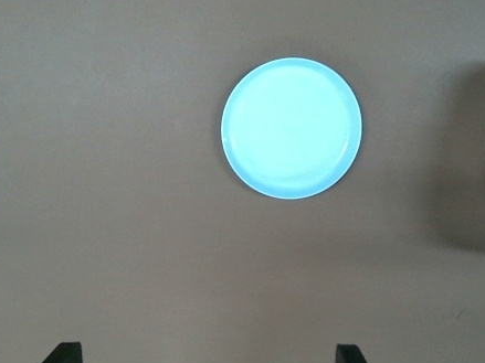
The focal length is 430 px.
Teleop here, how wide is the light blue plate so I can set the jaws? ~7.4 inches.
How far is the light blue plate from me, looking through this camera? ~22.8 inches.
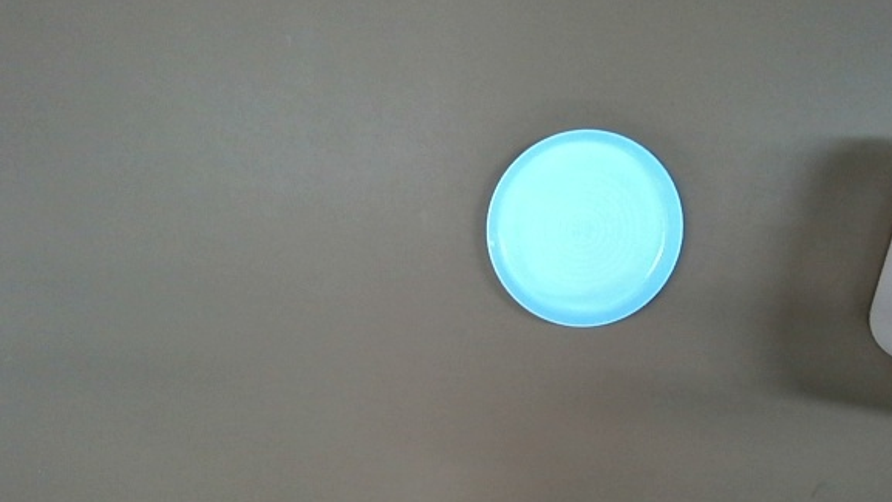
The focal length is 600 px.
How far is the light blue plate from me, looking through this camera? ~22.8 inches.
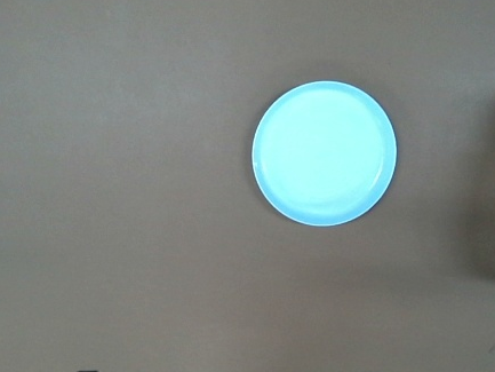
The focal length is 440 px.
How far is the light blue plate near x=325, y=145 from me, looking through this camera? ~23.0 inches.
